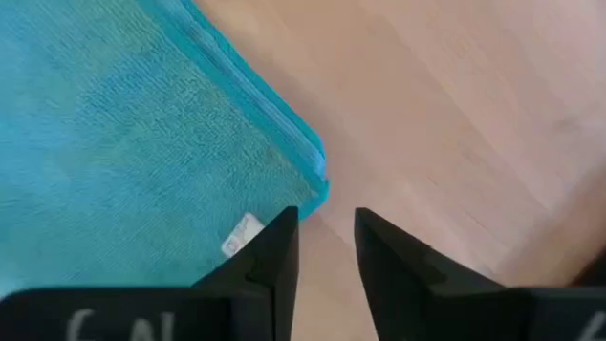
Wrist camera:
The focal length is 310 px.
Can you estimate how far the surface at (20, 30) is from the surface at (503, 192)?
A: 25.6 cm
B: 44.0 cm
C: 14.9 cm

A

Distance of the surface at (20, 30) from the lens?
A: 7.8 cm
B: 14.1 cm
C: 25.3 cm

B

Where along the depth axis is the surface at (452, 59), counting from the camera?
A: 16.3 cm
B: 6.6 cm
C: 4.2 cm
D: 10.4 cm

A

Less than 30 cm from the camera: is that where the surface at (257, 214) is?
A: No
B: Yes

B

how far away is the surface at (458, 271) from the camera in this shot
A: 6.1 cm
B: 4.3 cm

A

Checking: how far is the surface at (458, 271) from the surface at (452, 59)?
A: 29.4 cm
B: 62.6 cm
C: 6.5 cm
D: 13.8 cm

D

